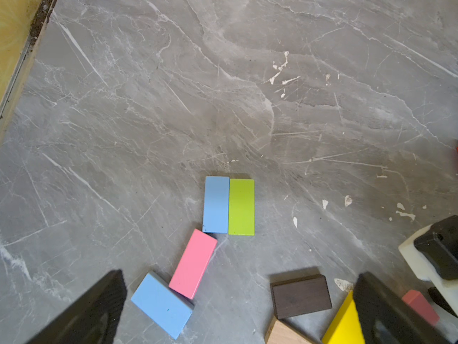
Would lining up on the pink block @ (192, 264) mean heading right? No
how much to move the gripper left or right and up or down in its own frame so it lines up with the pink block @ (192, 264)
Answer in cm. left 4.6 / down 12.9
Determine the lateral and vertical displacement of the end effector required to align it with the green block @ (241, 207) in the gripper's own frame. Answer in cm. right 0.7 / down 9.1
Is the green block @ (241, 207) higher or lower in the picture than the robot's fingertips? Higher
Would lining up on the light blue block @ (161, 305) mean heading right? No
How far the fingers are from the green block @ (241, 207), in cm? 18.1
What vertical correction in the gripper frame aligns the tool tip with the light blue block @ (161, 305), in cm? down 15.4
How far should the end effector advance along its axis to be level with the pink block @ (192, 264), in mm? 114
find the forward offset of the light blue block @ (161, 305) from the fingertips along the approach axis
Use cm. 8.8
